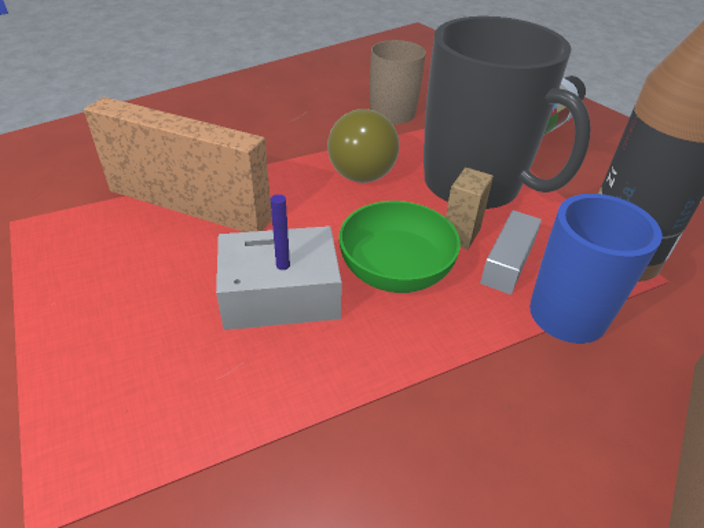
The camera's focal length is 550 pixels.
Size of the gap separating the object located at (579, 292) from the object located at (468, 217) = 56 mm
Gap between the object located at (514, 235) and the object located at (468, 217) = 18 mm
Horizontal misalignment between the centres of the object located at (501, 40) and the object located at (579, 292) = 158 mm
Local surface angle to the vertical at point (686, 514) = 0 deg
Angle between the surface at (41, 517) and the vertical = 90 deg
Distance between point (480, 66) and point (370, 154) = 105 mm
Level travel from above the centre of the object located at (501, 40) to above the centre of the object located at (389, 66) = 134 mm
